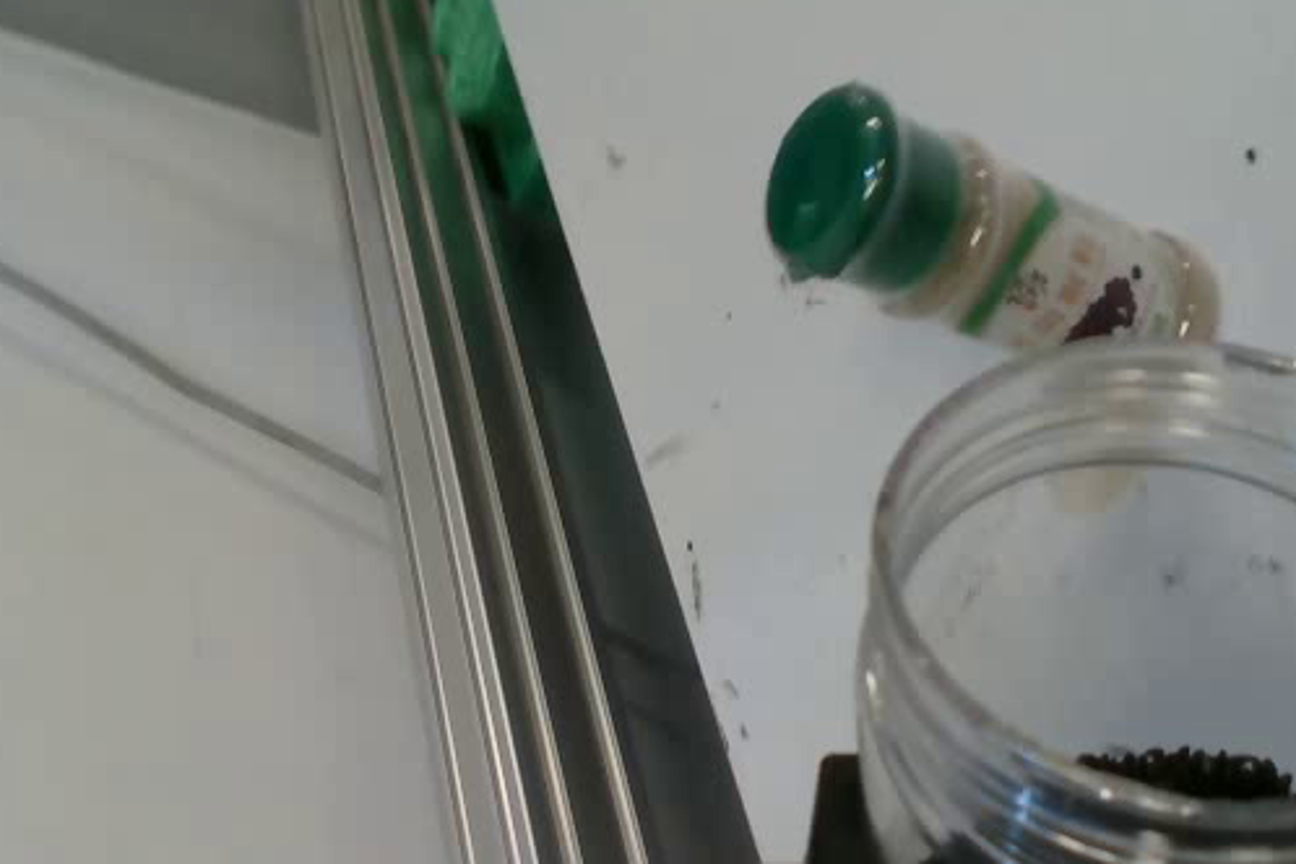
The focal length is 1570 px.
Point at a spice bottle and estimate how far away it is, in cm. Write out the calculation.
Location: (985, 225)
Opposite edges: (953, 329), (1030, 173)
Span in pixels = √((1030 − 953)² + (329 − 173)²) = 174 px
Real span ≈ 3.5 cm
Depth = focal length × real span ÷ span in pixels = 1570 × 3.5 ÷ 174 = 31.6 cm
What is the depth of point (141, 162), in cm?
83.2
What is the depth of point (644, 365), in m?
0.55
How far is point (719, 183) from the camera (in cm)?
53.3
